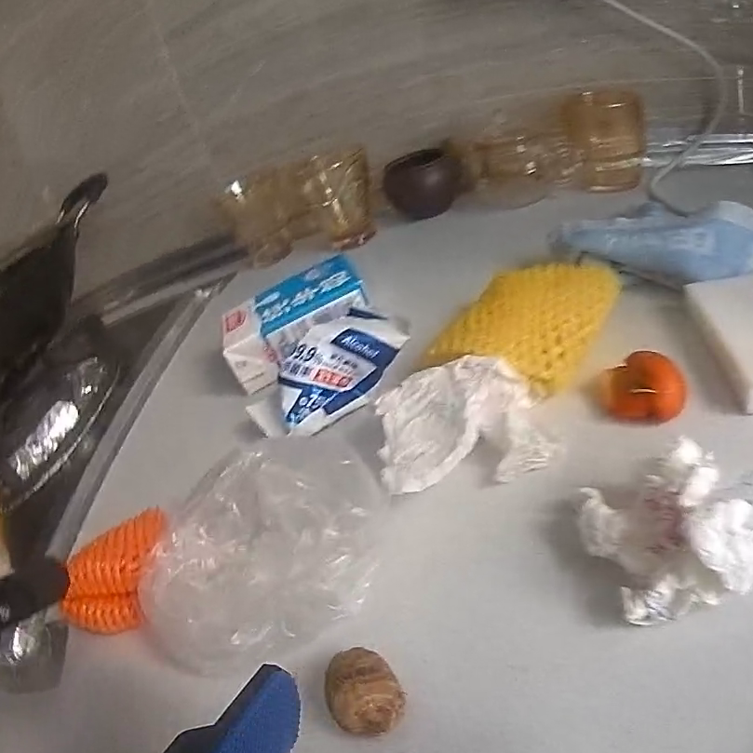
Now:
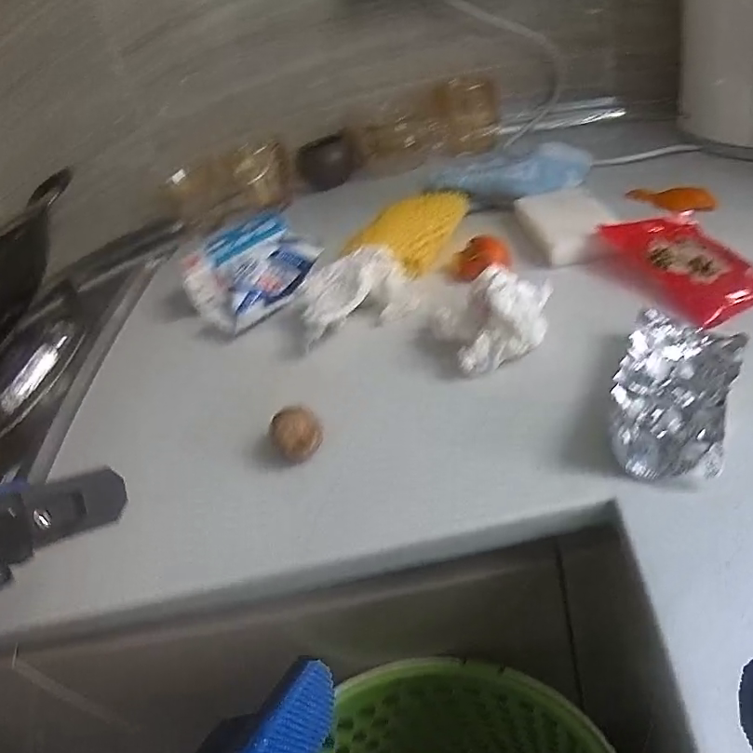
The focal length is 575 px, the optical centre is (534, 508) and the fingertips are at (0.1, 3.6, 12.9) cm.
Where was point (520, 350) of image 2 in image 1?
[719, 602]
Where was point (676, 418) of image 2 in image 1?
out of view
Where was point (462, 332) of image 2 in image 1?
[629, 557]
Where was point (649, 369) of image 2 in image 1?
out of view
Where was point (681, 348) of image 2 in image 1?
out of view
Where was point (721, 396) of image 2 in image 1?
out of view
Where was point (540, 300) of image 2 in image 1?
out of view
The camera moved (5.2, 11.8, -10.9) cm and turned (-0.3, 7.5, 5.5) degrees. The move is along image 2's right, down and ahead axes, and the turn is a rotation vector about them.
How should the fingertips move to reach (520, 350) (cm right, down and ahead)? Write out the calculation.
Same point in image 1: (719, 602)
Lens distortion: small
Corrected for the turn = (719, 602) rotated by (0.3, -7.5, -5.5) degrees = (646, 582)
Shift in y = 582 - 350 = 232 px
Pixels from centre = 582 - 508 = 74 px
Depth = (focal length * move down - pixels from centre * move ahead) / shift = (575 * 11.8 - 74 * (-10.9)) / 232 = (6785 - (-806.6)) / 232 = 7591.6 / 232 = 32.7 cm
Right of the camera ≈ -0.8 cm
Down from the camera ≈ -9.3 cm
Offset = (right, down, depth) - fingertips = (-0.8, -9.3, 32.7) - (0.1, 3.6, 12.9) = (-0.9, -12.9, 19.8) cm
Is that point where the fingertips would close? no
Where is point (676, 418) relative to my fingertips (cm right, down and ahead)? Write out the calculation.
Same point in image 1: out of view, so can't triangulate
Depth ≈ 28.7 cm
Right of the camera ≈ 7.3 cm
Down from the camera ≈ -4.6 cm
Offset = (right, down, depth) - fingertips = (7.3, -4.6, 28.7) - (0.1, 3.6, 12.9) = (7.2, -8.2, 15.8) cm
Is that point where the fingertips would close? no
